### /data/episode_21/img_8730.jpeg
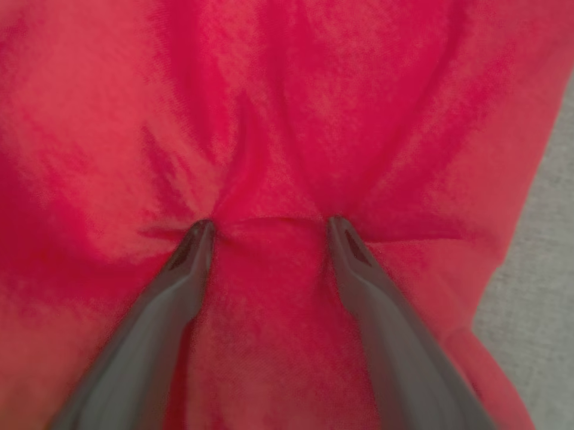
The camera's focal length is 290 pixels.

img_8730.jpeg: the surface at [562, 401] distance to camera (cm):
9.7
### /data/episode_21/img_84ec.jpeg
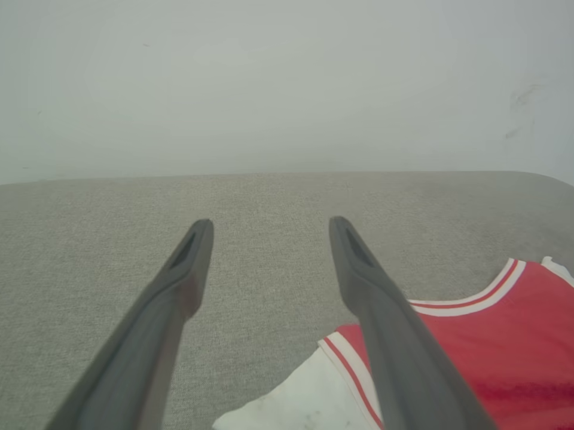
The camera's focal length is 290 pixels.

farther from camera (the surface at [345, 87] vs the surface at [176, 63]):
surface at [345, 87]
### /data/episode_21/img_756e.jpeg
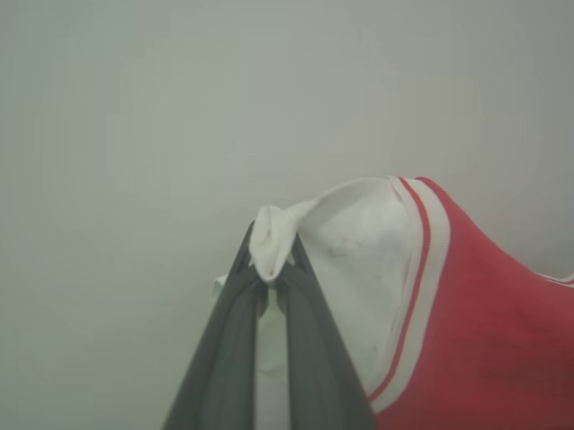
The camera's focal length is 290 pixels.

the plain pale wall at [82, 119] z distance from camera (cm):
22.6
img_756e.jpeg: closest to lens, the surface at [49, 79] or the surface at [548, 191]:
surface at [49, 79]
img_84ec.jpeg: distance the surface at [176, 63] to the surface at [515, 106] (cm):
77.2
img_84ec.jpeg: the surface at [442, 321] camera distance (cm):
24.9
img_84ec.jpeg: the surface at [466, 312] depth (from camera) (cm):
25.8
